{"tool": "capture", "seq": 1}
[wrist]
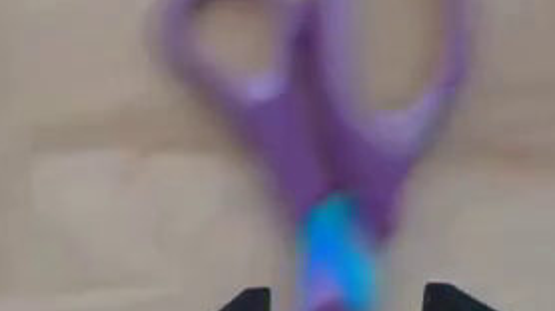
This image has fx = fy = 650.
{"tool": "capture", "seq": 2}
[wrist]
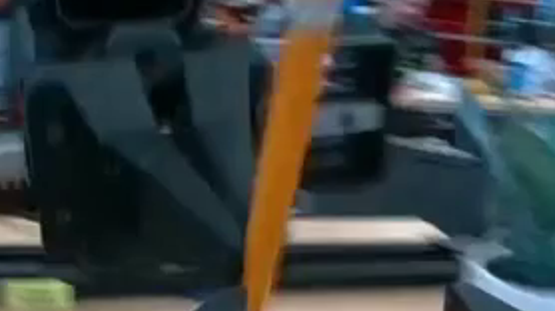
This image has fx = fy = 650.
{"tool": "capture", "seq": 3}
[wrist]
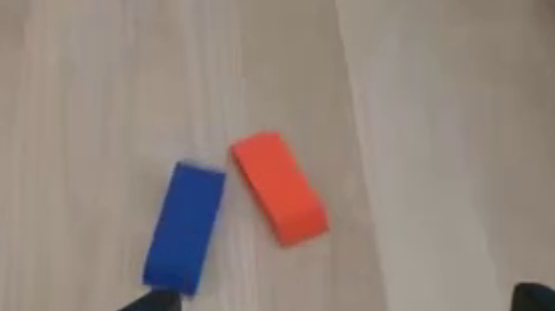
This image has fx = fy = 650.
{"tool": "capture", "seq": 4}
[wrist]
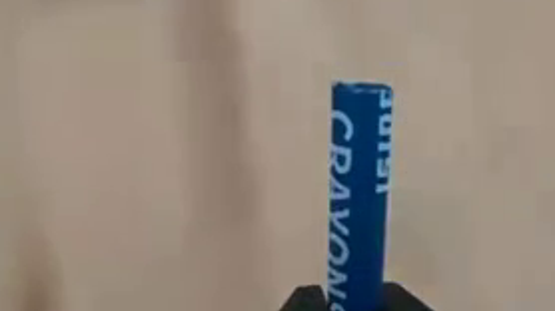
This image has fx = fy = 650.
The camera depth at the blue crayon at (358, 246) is 3.5 inches.
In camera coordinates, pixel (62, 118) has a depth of 10.9 inches.
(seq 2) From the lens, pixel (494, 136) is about 18.7 inches away.
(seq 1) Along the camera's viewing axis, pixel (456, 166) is 6.0 inches out.
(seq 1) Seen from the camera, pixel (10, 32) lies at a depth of 6.7 inches.
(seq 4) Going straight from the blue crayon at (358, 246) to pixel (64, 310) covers 8.4 inches.
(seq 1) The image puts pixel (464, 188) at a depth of 6.0 inches.
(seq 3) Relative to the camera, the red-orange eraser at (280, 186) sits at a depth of 9.8 inches.
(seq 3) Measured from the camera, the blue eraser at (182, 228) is 9.3 inches away.
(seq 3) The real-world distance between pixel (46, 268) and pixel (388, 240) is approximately 5.0 inches.
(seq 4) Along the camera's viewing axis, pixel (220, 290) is 10.4 inches out.
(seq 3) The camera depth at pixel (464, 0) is 12.8 inches.
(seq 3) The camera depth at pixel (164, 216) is 9.4 inches.
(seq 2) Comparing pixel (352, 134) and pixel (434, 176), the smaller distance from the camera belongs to pixel (352, 134).
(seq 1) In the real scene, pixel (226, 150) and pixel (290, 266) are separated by 1.3 inches, point to point.
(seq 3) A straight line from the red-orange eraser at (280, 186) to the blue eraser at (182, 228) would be 1.6 inches long.
